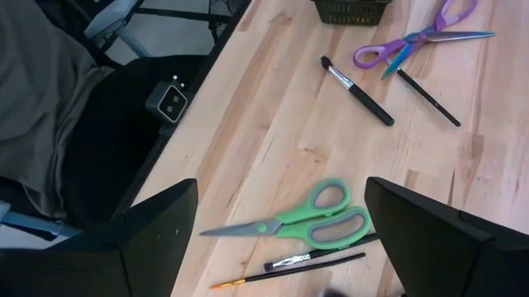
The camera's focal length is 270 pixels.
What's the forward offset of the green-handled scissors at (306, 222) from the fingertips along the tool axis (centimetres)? 14.9cm
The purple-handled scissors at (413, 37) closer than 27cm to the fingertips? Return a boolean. false
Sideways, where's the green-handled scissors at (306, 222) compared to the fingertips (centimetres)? right 3.5cm
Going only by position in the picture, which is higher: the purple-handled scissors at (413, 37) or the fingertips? the purple-handled scissors at (413, 37)
